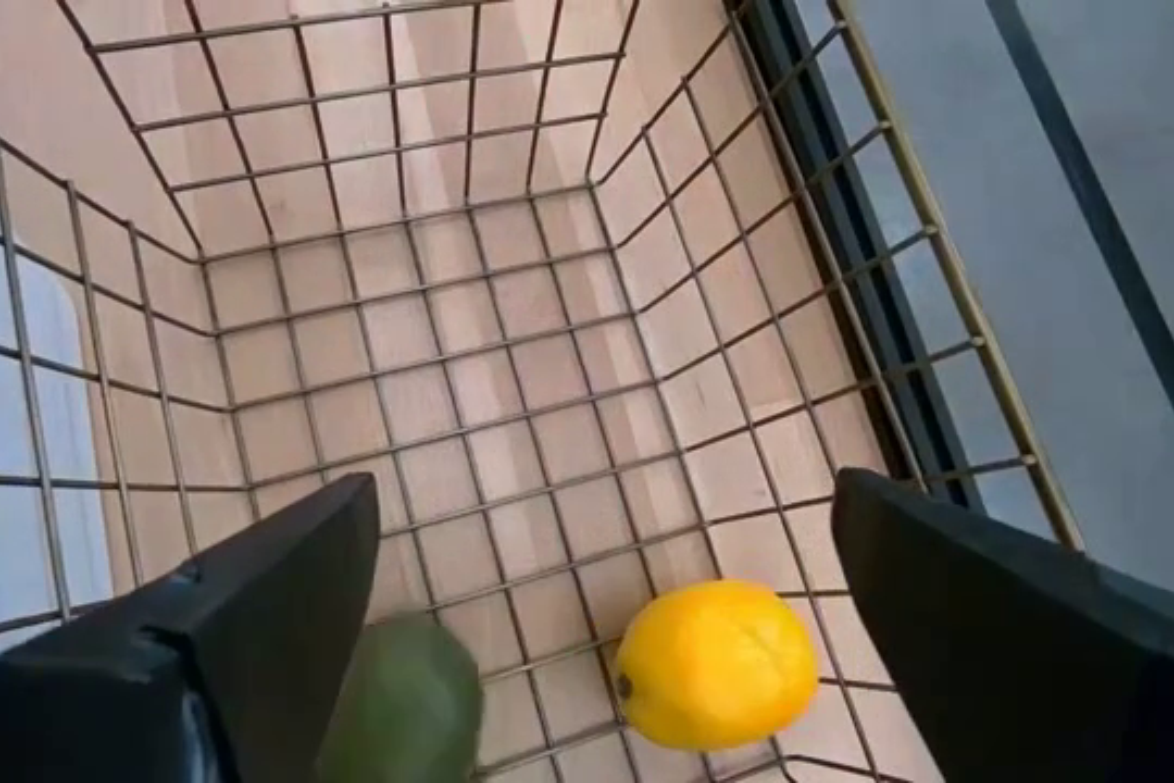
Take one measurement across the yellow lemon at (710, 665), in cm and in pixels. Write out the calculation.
Physical span: about 6.0 cm
Edge pixels: (621, 682), (814, 647)
Span in pixels = sqrt((814 - 621)^2 + (682 - 647)^2) = 196 px
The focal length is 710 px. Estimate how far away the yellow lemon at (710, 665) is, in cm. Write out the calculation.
Depth = focal length * physical span / span in pixels = 710 * 6.0 / 196 = 21.7 cm
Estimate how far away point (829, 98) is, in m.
0.300
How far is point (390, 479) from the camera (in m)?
0.252
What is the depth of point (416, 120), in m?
0.288
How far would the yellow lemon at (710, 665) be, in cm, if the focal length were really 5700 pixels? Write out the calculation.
Depth = focal length * physical span / span in pixels = 5700 * 6.0 / 196 = 174.5 cm
